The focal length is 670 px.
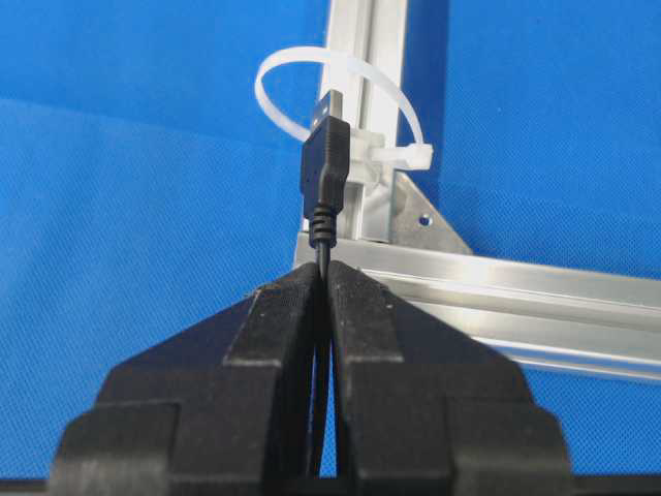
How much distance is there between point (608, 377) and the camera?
0.761 feet

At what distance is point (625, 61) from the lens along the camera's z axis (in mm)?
292

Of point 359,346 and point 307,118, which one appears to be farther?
point 307,118

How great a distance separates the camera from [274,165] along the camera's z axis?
0.26 m

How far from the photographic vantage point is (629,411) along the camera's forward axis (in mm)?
234

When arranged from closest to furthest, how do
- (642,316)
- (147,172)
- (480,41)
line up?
(642,316) → (147,172) → (480,41)

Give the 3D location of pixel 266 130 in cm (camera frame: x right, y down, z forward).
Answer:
(-2.3, -5.0, 26.5)

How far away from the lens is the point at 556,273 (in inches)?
8.82

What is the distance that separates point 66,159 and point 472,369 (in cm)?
20.7

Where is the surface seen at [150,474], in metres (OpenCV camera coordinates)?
(-0.018, 0.022, 0.067)

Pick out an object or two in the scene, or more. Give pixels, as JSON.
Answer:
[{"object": "wire", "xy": [322, 222]}]

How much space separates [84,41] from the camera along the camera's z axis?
0.27m

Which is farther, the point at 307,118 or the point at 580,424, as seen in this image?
the point at 307,118

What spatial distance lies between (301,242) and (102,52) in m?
0.13

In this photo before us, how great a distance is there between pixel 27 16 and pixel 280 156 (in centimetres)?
12.2

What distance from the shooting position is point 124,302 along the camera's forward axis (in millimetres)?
235

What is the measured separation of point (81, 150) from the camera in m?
0.26
